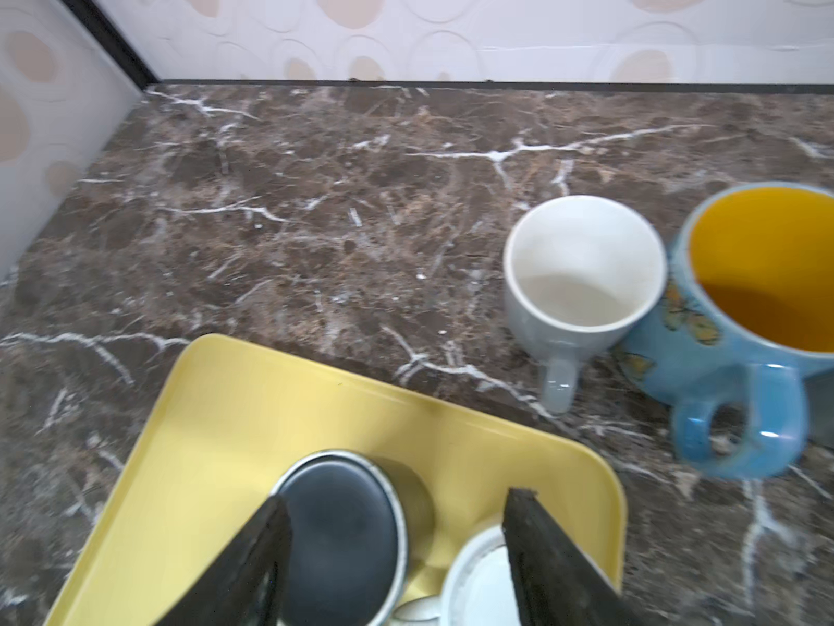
Which side of the white mug @ [478, 579], left or right in the camera view, faces away from the back black mug @ [342, 536]?

Right.

If the image were flipped so that left becomes right, which side of the back black mug @ [342, 536] would the white mug @ [478, 579] be on, left or right?

Left.

